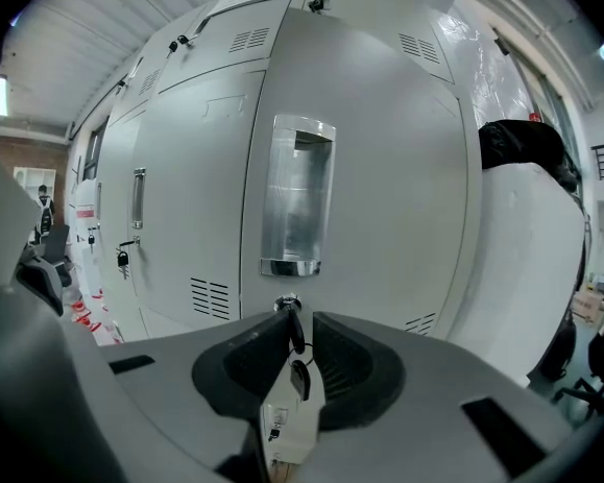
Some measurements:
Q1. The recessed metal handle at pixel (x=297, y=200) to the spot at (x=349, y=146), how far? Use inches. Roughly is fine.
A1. approx. 4 in

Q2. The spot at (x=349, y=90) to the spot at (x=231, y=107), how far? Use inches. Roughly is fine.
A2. approx. 7 in

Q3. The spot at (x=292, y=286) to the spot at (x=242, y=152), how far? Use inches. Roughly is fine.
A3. approx. 7 in

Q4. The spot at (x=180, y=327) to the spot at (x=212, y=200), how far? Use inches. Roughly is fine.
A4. approx. 10 in

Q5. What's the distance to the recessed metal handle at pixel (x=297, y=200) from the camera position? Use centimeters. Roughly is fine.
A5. approx. 18 cm

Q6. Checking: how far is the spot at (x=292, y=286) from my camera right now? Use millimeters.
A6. approx. 195 mm

